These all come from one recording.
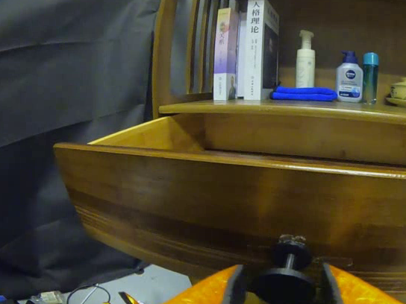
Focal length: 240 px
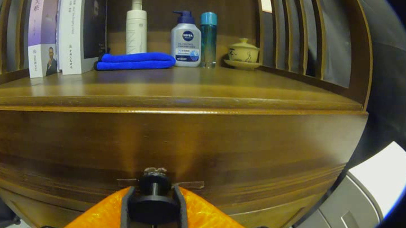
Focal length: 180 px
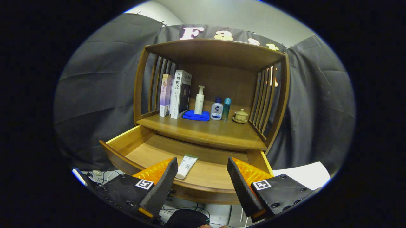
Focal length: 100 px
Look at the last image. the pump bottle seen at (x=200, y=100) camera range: 0.548 metres
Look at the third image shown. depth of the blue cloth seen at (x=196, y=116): 0.512 metres
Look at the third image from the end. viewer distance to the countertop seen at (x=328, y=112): 0.279 metres
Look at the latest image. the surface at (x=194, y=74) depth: 0.614 metres
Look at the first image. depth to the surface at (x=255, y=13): 0.422 metres
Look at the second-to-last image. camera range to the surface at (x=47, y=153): 0.108 metres
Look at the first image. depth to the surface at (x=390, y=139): 0.329 metres
